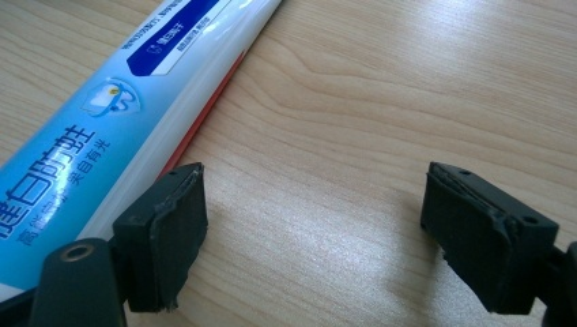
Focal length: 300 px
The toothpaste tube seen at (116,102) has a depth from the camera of 9.0 centimetres.
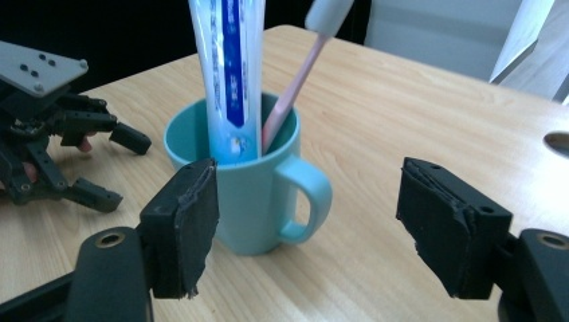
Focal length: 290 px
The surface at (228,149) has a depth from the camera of 18.6 centimetres.
